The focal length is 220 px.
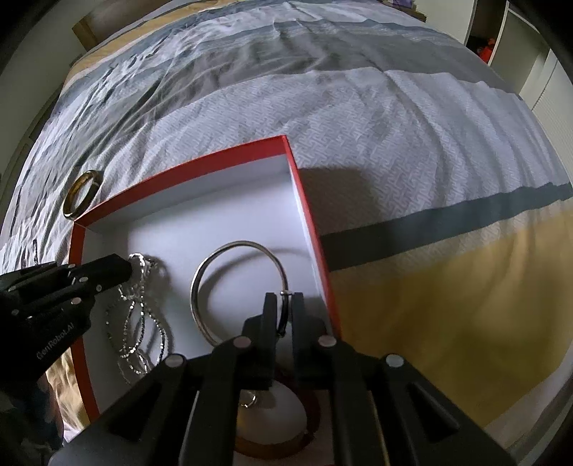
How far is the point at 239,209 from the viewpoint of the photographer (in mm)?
152

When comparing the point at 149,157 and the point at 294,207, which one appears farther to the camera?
the point at 149,157

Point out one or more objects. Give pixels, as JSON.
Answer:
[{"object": "silver chain necklace", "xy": [140, 315]}, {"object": "plain silver bangle", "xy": [229, 251]}]

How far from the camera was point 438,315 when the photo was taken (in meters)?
0.111

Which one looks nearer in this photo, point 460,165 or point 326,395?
point 326,395

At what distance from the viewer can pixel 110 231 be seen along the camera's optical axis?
6.40 inches

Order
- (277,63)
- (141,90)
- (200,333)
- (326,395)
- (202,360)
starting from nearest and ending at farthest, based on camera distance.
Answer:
(202,360) < (326,395) < (200,333) < (277,63) < (141,90)

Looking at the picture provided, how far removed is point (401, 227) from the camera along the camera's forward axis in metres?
0.130

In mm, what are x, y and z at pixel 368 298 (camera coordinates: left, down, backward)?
(-52, 34, -124)

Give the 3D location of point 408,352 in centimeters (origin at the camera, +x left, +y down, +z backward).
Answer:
(-7.8, 7.0, -10.9)

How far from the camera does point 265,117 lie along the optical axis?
17.3 cm

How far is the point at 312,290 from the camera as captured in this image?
0.130 metres

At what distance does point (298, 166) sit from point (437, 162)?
0.379ft

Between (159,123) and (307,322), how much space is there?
0.257 metres

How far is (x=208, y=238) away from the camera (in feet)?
0.489

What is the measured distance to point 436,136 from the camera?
144mm

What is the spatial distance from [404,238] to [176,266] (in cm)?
16.0

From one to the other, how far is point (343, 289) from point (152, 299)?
13.8 centimetres
